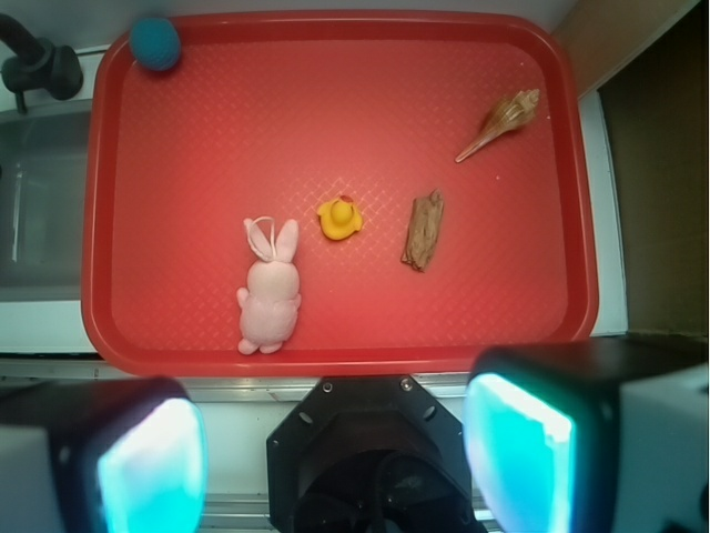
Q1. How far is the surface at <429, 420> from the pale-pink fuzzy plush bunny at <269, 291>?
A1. 141 mm

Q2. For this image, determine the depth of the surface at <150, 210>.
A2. 294 mm

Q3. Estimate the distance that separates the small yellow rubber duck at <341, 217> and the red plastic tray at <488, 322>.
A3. 143 mm

